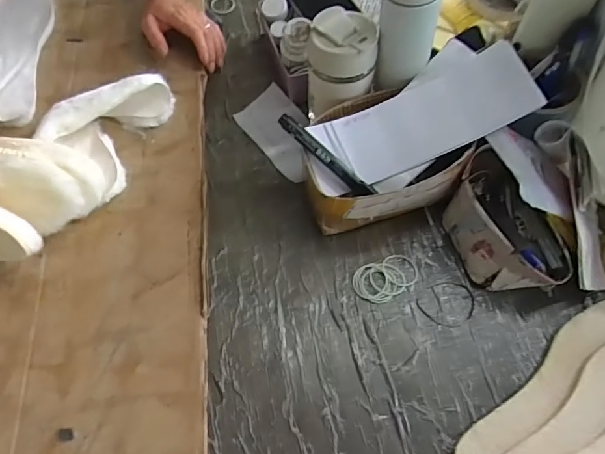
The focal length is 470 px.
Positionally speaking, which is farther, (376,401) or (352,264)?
(352,264)

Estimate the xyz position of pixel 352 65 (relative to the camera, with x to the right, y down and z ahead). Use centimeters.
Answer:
(5.7, -18.6, 54.2)

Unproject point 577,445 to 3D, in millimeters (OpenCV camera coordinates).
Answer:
(260, 207, 452)

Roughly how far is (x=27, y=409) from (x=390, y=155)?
0.476 metres

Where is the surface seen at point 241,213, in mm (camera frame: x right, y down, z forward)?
(-79, -17, 602)

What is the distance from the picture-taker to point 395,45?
0.541 metres

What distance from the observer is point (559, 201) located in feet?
1.666

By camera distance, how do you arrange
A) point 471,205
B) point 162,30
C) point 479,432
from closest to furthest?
point 479,432 → point 471,205 → point 162,30

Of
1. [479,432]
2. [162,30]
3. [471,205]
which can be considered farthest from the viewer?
[162,30]

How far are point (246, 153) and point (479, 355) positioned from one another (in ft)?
1.261

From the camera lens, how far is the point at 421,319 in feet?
1.739

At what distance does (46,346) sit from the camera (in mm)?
495

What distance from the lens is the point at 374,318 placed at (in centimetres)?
53.1

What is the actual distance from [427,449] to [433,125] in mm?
347

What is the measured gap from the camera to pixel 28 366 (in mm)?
484

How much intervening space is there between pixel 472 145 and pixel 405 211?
0.106 meters

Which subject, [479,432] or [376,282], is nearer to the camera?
[479,432]

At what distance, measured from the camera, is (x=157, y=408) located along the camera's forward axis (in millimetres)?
470

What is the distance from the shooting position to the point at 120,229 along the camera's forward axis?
565 mm

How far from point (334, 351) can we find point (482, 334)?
16.6cm

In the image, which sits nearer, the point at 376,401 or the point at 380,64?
the point at 376,401

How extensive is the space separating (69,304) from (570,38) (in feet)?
2.103

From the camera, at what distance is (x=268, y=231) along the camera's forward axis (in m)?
0.591
